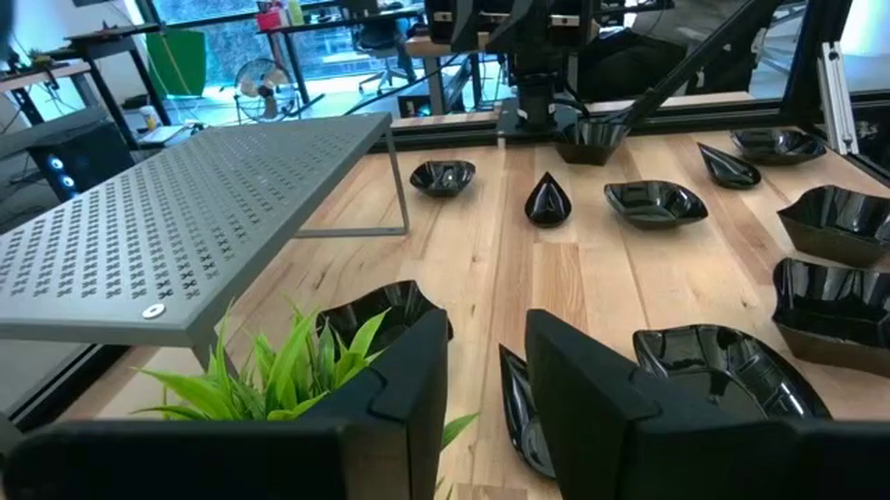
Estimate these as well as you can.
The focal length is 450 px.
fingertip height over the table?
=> around 176 mm
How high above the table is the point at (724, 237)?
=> around 0 mm
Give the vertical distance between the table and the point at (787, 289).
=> around 23 mm
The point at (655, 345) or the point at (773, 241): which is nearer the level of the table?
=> the point at (773, 241)
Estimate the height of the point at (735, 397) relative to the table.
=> around 27 mm
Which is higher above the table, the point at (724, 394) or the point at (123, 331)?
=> the point at (123, 331)
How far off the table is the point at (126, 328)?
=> around 135 mm
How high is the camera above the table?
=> around 252 mm
